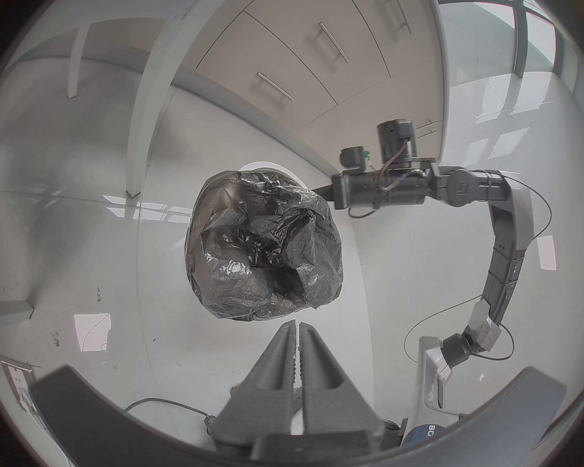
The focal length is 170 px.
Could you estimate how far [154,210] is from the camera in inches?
12.17

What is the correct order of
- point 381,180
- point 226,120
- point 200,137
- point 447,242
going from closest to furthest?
point 381,180 → point 200,137 → point 226,120 → point 447,242

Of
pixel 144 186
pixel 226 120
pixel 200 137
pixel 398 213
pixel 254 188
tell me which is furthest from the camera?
pixel 398 213

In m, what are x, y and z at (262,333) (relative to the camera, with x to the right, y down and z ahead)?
(-0.086, 0.286, 0.434)

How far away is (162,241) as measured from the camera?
309mm

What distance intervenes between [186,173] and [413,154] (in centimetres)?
49.5

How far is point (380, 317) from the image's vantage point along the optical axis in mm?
1001

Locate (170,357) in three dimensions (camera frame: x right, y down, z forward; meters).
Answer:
(-0.248, 0.249, 0.243)

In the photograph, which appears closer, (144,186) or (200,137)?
(144,186)

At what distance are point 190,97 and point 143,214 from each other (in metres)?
0.453

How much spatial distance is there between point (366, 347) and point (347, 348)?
0.313 metres

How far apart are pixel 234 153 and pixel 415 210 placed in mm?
1113

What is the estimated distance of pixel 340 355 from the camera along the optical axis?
69.2 cm

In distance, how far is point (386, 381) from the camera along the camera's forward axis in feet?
2.759

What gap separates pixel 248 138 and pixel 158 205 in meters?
0.451

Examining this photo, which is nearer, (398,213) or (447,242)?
(447,242)

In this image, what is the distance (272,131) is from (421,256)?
1126 millimetres

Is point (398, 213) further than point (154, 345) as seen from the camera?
Yes

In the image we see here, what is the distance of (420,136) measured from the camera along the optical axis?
674 millimetres

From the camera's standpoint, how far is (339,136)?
70.4cm

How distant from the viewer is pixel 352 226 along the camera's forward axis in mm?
1248

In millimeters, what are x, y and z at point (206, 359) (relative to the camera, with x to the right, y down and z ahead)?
(-194, 283, 296)

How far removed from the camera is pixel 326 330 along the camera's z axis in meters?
0.668
